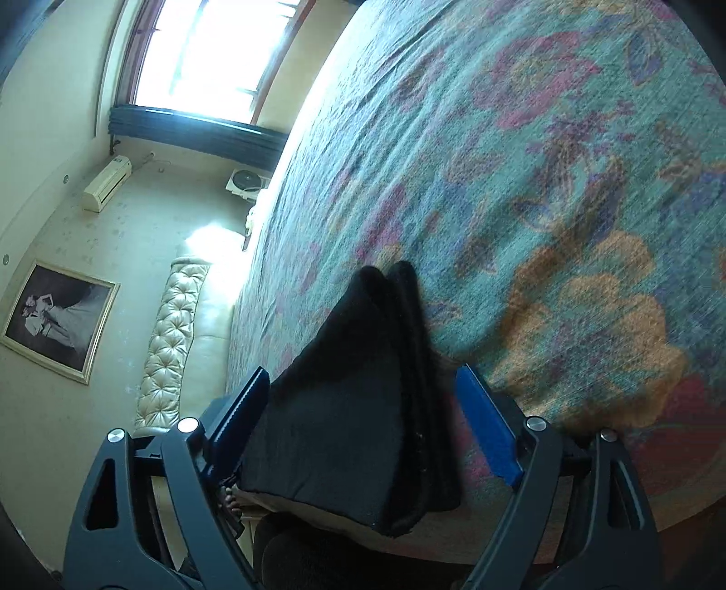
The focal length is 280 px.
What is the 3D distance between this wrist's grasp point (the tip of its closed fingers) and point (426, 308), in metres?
0.043

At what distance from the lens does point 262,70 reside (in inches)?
86.79

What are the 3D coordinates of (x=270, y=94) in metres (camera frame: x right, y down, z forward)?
(-1.027, -2.206, 2.373)

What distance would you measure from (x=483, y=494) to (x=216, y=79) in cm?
367.7

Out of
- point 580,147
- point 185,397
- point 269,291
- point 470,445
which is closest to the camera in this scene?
point 580,147

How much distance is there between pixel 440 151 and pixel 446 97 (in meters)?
0.048

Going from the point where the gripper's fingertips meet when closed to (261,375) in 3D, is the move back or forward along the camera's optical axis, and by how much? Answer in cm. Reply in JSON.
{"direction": "back", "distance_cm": 2.9}

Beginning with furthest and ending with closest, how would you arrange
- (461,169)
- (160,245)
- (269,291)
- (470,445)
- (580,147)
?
(160,245)
(269,291)
(461,169)
(470,445)
(580,147)

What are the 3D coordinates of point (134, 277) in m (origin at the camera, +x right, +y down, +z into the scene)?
(-1.902, -0.138, 1.745)

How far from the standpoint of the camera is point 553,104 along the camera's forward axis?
0.076m

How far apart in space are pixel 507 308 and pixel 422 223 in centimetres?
7.5

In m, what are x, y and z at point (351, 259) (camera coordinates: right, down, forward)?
(-0.010, -0.028, 0.225)

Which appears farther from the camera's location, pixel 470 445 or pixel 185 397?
pixel 185 397

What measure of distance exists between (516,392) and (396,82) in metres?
0.283

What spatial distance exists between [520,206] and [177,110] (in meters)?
3.700

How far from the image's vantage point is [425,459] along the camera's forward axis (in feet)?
0.345

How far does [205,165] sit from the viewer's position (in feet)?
8.995

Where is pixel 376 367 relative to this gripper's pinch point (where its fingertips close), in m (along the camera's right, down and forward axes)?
(0.006, 0.004, 0.022)

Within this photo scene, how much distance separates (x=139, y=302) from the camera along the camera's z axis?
5.476ft

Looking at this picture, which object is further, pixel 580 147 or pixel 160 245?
pixel 160 245

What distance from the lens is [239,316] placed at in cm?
131.1

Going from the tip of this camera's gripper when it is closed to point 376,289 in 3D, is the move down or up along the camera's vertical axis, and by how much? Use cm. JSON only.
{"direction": "up", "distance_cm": 3.9}

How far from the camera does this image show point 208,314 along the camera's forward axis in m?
1.626

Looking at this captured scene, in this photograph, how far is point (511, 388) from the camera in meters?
0.086

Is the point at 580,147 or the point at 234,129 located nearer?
the point at 580,147

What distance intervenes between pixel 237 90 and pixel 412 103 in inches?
133.31

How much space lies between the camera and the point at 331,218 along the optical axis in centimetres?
29.4
